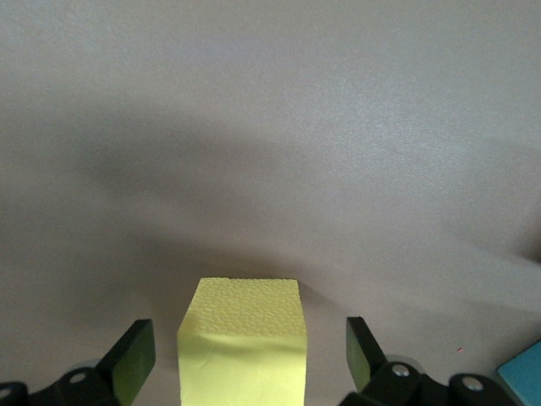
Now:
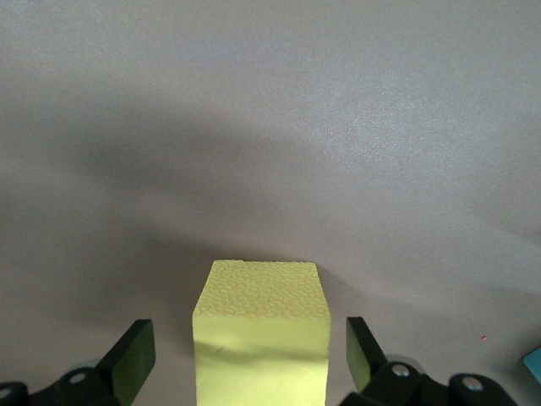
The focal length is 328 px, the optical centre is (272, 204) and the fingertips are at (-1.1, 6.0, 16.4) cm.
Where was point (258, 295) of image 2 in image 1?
[240, 313]
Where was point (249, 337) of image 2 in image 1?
[230, 353]
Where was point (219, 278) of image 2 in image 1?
[204, 297]
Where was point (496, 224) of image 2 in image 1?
[468, 242]
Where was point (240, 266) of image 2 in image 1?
[225, 283]
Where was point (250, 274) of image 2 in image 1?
[234, 292]
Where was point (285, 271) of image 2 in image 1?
[268, 288]
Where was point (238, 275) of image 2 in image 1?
[223, 293]
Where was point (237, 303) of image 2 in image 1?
[219, 321]
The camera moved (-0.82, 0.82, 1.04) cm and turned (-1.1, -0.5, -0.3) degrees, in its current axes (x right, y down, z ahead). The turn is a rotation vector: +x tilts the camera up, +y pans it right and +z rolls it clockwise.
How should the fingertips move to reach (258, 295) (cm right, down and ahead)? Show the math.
Match in image 1: (240, 313)
Lens distortion: small
Without the rotation = (240, 313) rotated by (1.1, 0.5, 0.3) degrees = (243, 306)
Shift in x = 243 - 258 = -15 px
Pixels from centre = 243 - 272 = -29 px
Depth = (focal length · move right - pixels from centre · move ahead) / shift = (328 · (-0.82) - (-29) · 1.04) / (-15) = (-268.96 - (-30.16)) / (-15) = -238.8 / (-15) = 15.9 cm
Right of the camera = (x - centre x) · depth / focal length = (258 - 272) · 15.9 / 328 = -0.7 cm
Down from the camera = (y - centre y) · depth / focal length = (295 - 204) · 15.9 / 328 = 4.4 cm
Offset = (right, down, depth) - fingertips = (-0.7, 4.4, 15.9) - (-1.1, 6.0, 16.4) = (0.4, -1.6, -0.5) cm
Would the fingertips close on that exact spot? maybe
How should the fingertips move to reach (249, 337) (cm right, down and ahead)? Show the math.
Match in image 1: (230, 353)
Lens distortion: small
Without the rotation = (230, 353) rotated by (1.1, 0.5, 0.3) degrees = (232, 345)
Shift in x = 232 - 249 = -17 px
Pixels from centre = 232 - 272 = -40 px
Depth = (focal length · move right - pixels from centre · move ahead) / shift = (328 · (-0.82) - (-40) · 1.04) / (-17) = (-268.96 - (-41.6)) / (-17) = -227.36 / (-17) = 13.4 cm
Right of the camera = (x - centre x) · depth / focal length = (249 - 272) · 13.4 / 328 = -0.9 cm
Down from the camera = (y - centre y) · depth / focal length = (337 - 204) · 13.4 / 328 = 5.4 cm
Offset = (right, down, depth) - fingertips = (-0.9, 5.4, 13.4) - (-1.1, 6.0, 16.4) = (0.2, -0.6, -3.0) cm
Would the fingertips close on that exact spot? maybe
